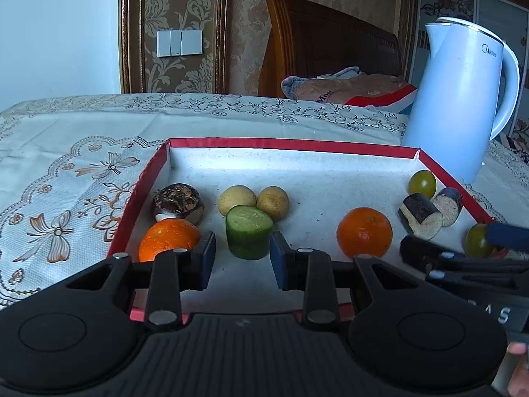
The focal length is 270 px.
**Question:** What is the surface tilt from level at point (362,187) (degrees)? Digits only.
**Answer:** 2

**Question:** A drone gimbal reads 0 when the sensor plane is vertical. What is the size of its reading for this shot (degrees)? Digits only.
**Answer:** 36

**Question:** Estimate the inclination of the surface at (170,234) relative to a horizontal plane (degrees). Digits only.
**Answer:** 1

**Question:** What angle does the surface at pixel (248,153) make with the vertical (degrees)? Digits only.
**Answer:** 13

